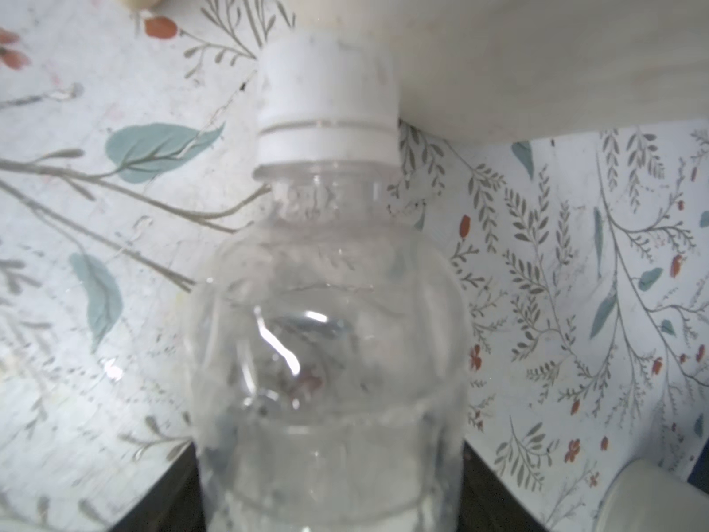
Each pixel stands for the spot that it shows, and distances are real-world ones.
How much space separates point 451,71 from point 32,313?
0.421 feet

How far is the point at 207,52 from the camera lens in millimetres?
85

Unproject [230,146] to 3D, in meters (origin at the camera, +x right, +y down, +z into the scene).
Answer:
(-0.040, -0.036, 0.092)

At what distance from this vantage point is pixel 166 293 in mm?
90

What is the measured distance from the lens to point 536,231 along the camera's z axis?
16.5 cm

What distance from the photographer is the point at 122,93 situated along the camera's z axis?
0.253 feet

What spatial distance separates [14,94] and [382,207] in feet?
0.36

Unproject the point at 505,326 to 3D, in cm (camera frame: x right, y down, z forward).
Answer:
(7.9, 3.0, 16.6)

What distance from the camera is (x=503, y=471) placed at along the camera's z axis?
0.19 meters

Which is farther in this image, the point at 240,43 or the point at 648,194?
the point at 648,194

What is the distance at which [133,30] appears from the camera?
7.6 cm

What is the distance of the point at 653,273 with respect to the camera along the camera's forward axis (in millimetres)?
228

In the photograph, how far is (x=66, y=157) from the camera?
0.242 feet

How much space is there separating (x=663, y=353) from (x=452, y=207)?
245 millimetres

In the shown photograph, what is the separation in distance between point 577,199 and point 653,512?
21.8cm

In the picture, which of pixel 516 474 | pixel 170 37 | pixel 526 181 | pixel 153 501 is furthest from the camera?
pixel 516 474

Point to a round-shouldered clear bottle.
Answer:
(325,368)

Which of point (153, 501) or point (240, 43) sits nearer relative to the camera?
point (153, 501)
